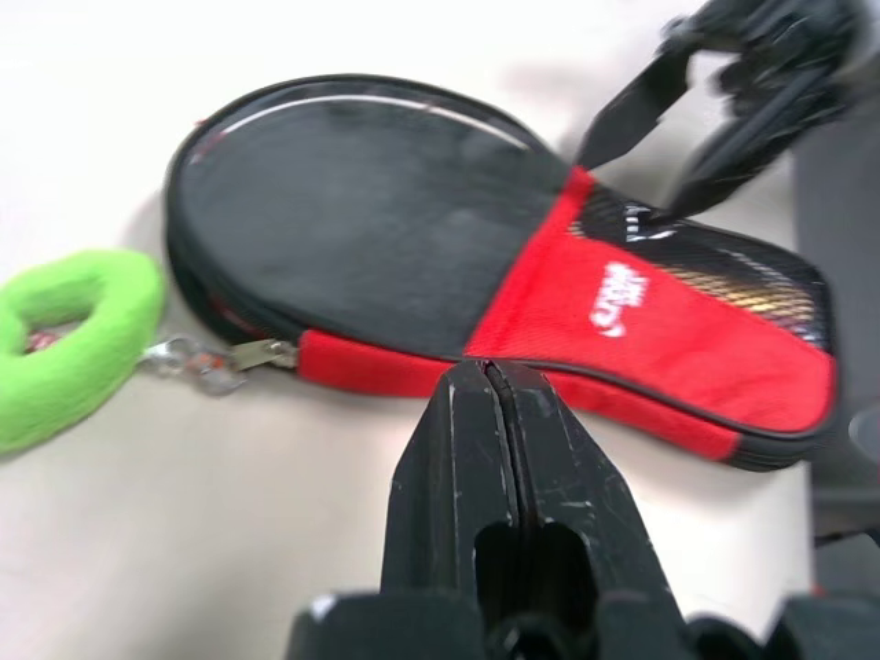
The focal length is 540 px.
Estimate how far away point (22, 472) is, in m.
0.159
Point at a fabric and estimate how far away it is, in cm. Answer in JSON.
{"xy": [112, 289], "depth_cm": 18.5}
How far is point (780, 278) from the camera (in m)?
0.221
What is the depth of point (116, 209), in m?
0.229
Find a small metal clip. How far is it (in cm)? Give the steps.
Pixel: (267, 351)
Edge pixels: (229, 356), (297, 352)
Size in pixels = √((297 - 229)² + (356 - 352)²) = 68 px
True size ≈ 2.4 cm
Distance = focal length · true size / size in pixels = 540 · 2.4 / 68 = 19.1 cm
